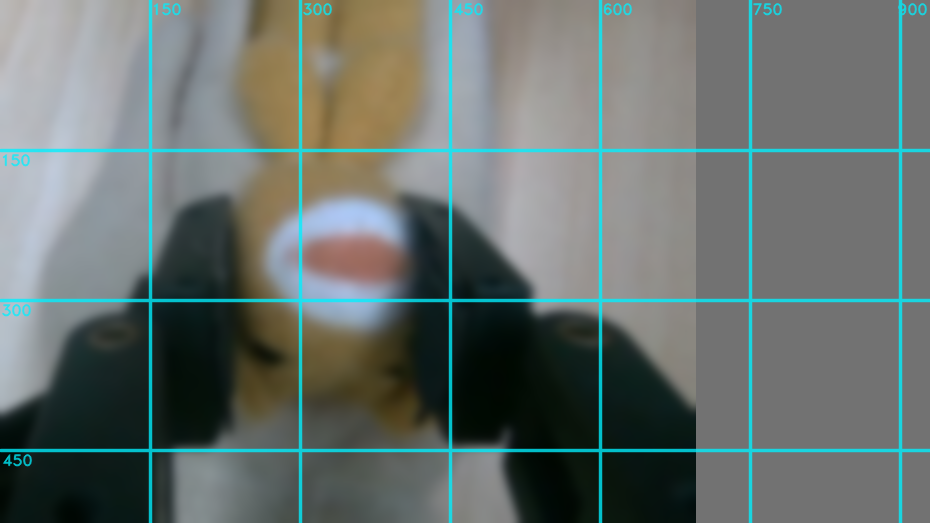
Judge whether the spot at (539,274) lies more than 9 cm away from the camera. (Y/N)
Y
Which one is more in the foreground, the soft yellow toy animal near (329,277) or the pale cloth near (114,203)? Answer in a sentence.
The soft yellow toy animal sits closer.
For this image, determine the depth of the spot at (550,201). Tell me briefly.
17.1 cm.
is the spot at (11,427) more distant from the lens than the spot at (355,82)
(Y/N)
N
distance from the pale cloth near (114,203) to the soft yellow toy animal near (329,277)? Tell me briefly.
Looks like 7.6 cm.
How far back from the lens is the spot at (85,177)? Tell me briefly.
Maybe 15.0 cm.
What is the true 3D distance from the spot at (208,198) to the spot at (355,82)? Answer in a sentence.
That's roughly 3.2 cm.
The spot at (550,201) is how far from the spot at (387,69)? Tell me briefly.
Around 8.9 cm.
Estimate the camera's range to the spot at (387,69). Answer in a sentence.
That's 10.0 cm.
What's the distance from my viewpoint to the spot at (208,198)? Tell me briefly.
Around 9.3 cm.
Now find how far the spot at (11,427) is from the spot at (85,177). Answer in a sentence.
My estimate is 10.3 cm.
